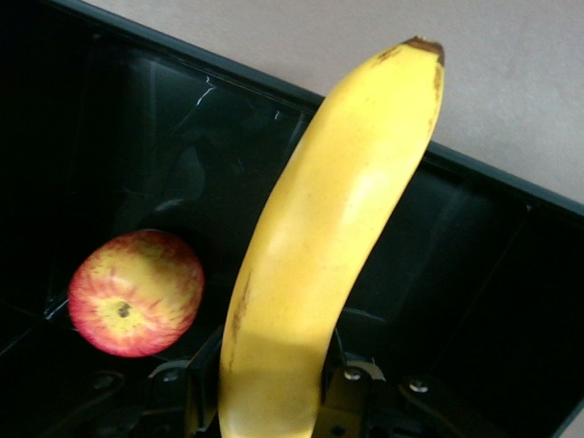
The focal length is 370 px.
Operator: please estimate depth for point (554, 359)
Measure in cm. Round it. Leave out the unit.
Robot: 19
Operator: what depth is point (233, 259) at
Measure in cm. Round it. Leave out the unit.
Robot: 27
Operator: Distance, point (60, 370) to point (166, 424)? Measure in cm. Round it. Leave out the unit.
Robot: 23
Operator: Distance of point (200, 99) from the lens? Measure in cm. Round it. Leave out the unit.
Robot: 23
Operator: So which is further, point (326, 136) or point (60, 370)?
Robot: point (60, 370)
